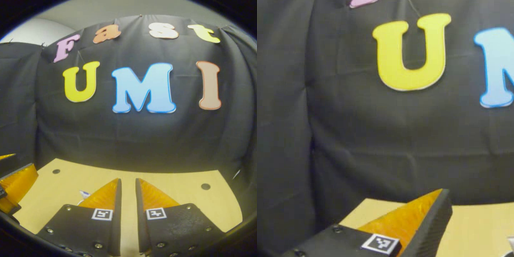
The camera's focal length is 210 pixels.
Q1. How far back from the lens is point (493, 25) in cm? No need to be exact. Spell it out.
A1. fifty-eight centimetres

Q2. From the viewpoint of this shot, is point (397, 89) under 200 centimetres away? Return a boolean.
A2. true

Q3. Estimate depth: point (397, 13). In cm, please. No need to be exact. Spell it out.
A3. seventy-seven centimetres

Q4. Which is farther from the spot the photo was taken from, point (419, 238) or point (431, 151)?
A4. point (431, 151)

